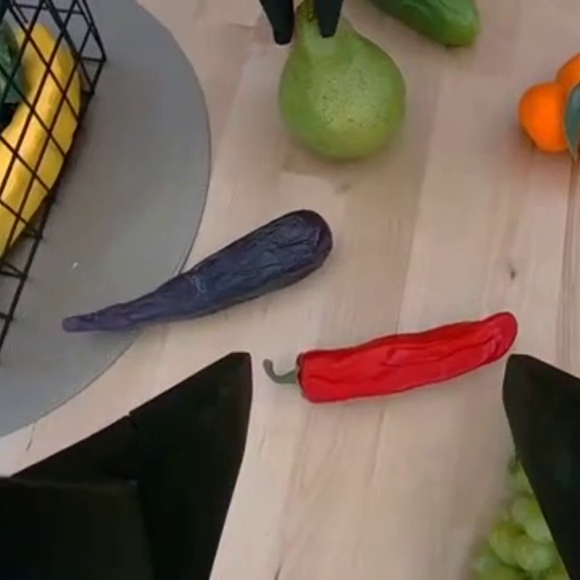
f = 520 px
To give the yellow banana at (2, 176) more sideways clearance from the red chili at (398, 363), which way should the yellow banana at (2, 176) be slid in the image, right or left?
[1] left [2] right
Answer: 1
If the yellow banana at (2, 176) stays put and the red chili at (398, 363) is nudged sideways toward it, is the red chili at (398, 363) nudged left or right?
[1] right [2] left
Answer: 2
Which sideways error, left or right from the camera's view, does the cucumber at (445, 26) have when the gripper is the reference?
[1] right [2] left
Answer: 1
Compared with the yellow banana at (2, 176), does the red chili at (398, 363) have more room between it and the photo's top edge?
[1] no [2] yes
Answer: 2
